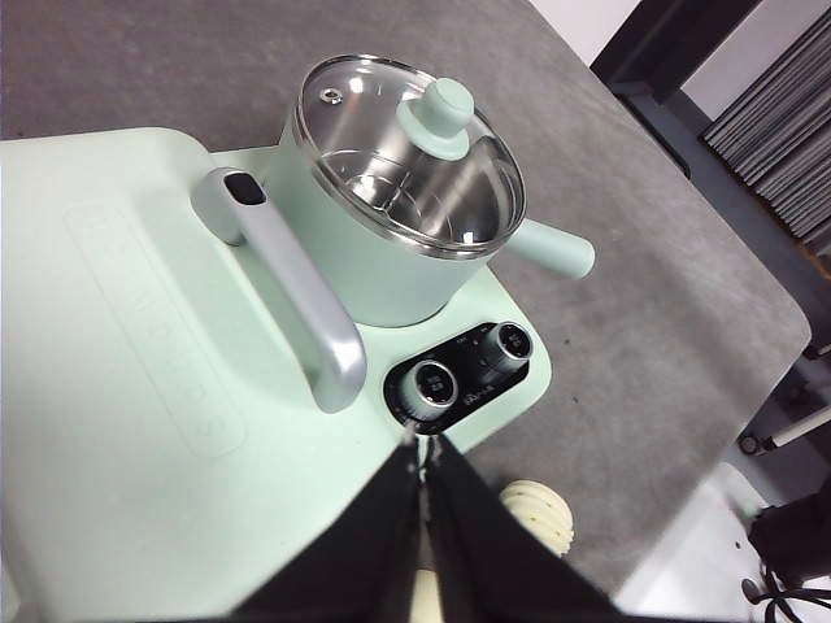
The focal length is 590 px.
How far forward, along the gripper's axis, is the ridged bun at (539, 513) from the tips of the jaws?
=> 22.7 cm or so.
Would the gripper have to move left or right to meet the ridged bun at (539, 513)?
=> Right!
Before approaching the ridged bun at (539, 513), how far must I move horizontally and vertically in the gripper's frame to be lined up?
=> Go 7.7 cm right and 20.1 cm down.
